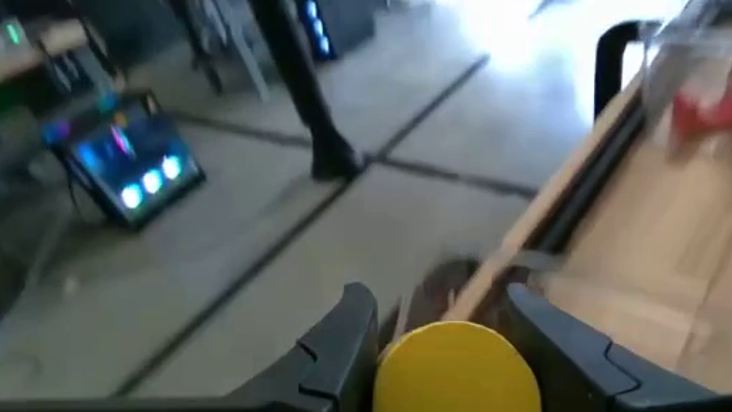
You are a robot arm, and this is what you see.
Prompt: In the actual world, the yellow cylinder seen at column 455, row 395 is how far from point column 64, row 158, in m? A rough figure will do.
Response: 2.5 m or so.

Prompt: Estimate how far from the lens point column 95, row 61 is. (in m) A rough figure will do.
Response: It's about 2.4 m away.

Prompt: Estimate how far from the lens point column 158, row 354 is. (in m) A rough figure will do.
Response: It's roughly 1.6 m from the lens.

